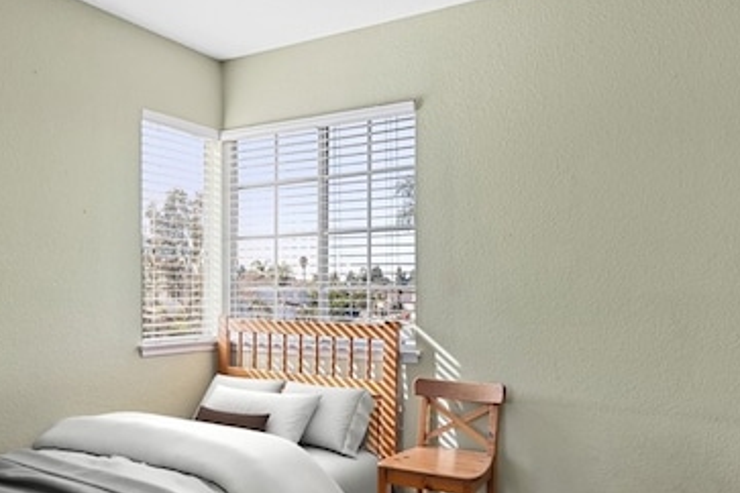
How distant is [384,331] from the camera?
347cm

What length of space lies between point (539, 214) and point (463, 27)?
3.24 feet

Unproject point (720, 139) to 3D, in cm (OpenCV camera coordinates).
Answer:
(138, -41, 282)

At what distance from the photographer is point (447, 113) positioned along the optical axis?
3.43 m

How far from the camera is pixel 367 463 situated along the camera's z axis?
10.7 ft

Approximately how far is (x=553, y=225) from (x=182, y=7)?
80.9 inches

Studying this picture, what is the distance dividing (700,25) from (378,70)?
148 centimetres

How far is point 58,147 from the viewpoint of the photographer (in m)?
3.21

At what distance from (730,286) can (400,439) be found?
5.42ft

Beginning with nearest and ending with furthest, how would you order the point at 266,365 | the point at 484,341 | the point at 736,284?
the point at 736,284 → the point at 484,341 → the point at 266,365

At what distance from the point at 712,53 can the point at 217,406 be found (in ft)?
8.88

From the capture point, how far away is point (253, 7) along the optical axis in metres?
3.45

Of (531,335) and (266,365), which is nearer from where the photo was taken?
(531,335)

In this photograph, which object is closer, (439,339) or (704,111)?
(704,111)

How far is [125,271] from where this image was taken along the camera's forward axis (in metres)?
3.51

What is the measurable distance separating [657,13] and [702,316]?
1.26 m

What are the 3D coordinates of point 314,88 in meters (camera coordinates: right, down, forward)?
(-0.31, -0.85, 3.85)

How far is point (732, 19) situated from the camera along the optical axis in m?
2.84

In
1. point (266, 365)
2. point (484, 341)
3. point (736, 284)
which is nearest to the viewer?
point (736, 284)

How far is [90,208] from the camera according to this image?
3.35 meters

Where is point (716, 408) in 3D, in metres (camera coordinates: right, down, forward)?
(1.38, 0.65, 2.74)

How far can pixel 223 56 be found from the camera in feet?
13.5

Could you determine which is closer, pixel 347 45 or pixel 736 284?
pixel 736 284
